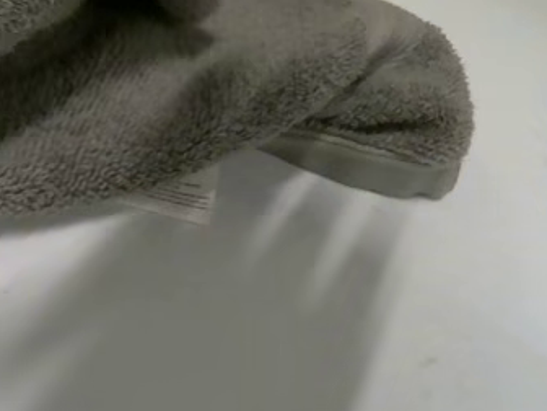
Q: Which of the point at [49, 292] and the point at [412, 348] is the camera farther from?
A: the point at [412, 348]
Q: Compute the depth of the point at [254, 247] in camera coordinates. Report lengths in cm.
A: 22.8 cm
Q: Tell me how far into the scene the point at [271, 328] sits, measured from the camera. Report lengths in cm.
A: 20.4 cm
